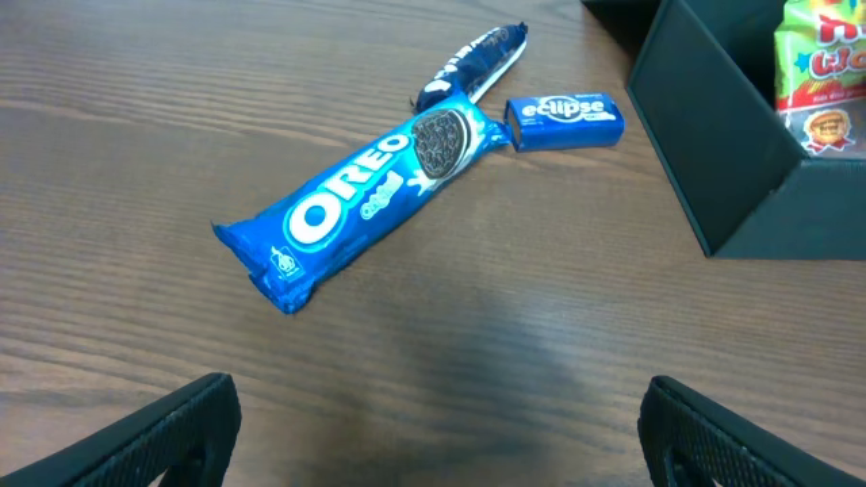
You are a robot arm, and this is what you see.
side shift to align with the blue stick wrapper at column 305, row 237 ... left: 6 cm
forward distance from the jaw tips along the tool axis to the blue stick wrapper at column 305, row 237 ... 12 cm
